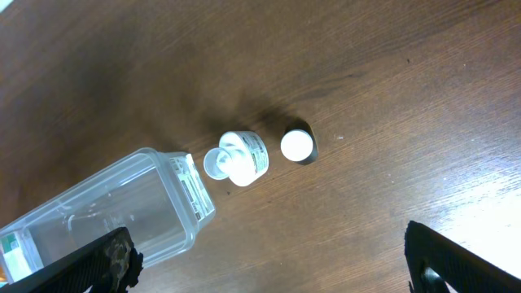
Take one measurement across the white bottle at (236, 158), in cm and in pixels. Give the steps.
Physical size: about 5.6 cm
Edge pixels: (236, 132), (236, 184)
Apparent size = 184 - 132 = 52 px
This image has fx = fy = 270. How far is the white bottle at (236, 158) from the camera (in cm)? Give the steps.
Depth = focal length * physical size / apparent size = 270 * 5.6 / 52 = 29.1 cm
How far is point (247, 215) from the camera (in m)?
0.388
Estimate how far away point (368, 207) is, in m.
0.345
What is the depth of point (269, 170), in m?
0.375
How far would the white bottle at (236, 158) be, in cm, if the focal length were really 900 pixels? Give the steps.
Depth = focal length * physical size / apparent size = 900 * 5.6 / 52 = 96.9 cm
